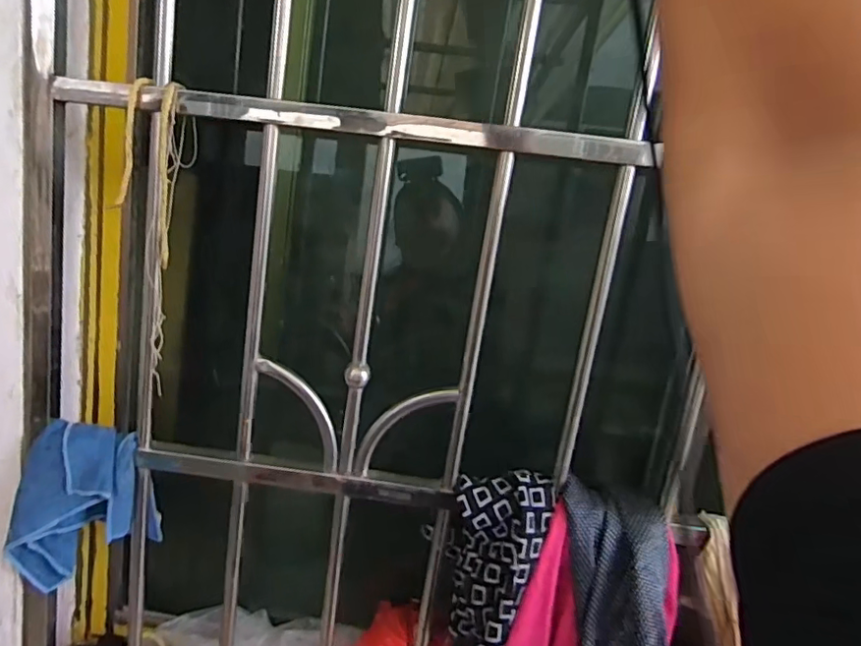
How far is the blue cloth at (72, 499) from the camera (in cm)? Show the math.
Edges: (54, 420), (54, 592)
True span ≈ 19.2 cm
Span in pixels = 592 − 420 = 172 px
Focal length ≈ 550 px
Distance from the camera = focal length × true span / span in pixels = 550 × 19.2 / 172 = 61.4 cm
